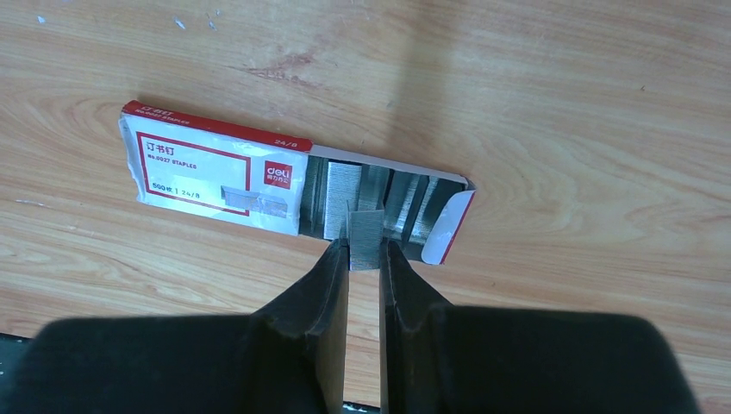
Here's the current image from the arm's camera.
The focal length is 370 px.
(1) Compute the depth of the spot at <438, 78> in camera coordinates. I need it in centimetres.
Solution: About 12.1 cm
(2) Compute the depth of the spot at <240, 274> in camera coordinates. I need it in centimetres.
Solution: About 18.3 cm
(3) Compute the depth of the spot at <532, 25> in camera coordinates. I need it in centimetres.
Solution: About 11.0 cm
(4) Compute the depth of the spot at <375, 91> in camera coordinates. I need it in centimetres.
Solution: About 12.6 cm
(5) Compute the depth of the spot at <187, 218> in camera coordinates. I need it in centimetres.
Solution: About 16.6 cm
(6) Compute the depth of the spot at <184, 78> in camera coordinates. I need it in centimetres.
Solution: About 13.0 cm
